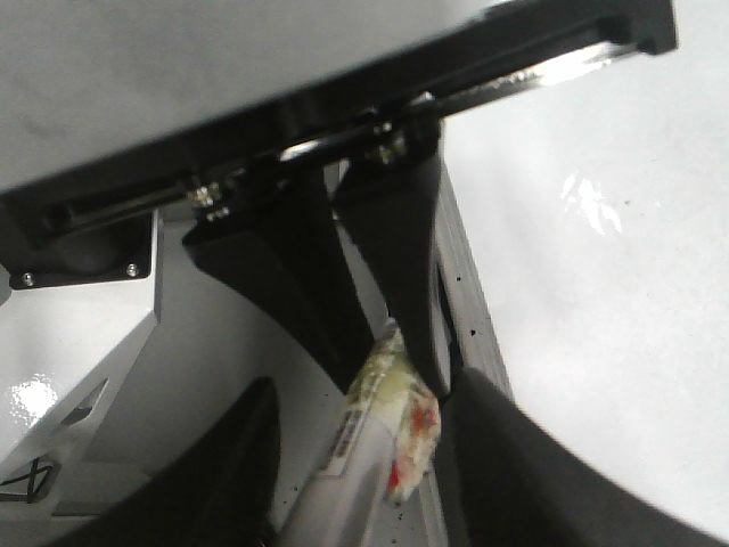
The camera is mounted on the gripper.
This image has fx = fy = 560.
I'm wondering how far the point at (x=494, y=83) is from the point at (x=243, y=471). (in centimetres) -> About 8.4 cm, straight-line.
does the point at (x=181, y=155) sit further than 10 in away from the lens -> no
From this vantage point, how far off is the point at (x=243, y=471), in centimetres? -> I'd estimate 8.3 cm.
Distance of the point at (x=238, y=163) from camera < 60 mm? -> no
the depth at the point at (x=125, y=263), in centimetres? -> The depth is 40.2 cm.
